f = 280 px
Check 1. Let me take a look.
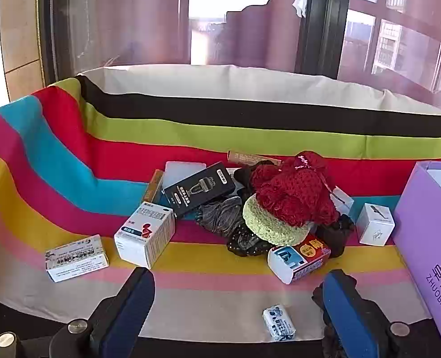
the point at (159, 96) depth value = 43.9 cm.
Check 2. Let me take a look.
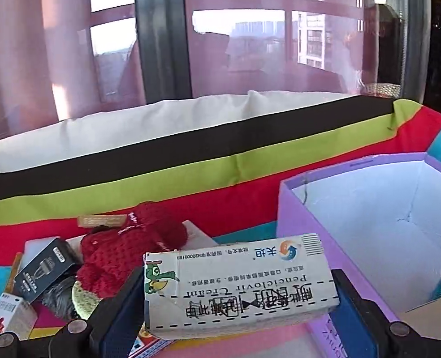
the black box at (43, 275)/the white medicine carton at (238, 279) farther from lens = The black box.
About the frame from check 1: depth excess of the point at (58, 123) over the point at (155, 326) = 11.2 cm.
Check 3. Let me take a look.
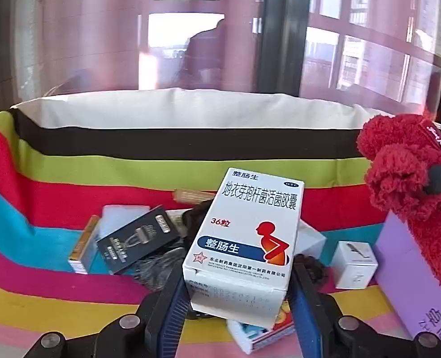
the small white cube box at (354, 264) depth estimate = 25.9 cm.
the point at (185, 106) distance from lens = 36.7 cm.
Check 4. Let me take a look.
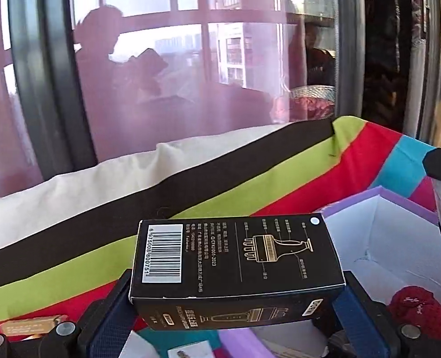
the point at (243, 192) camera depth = 34.3 cm.
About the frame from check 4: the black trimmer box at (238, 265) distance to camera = 9.9 cm.
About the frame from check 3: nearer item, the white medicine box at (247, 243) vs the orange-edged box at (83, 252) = The white medicine box.
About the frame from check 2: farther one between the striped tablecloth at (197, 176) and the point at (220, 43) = The point at (220, 43).
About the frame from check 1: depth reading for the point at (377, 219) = 31.2 cm.
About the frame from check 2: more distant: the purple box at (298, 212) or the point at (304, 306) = The purple box at (298, 212).
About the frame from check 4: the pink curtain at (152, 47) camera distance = 38.6 cm.
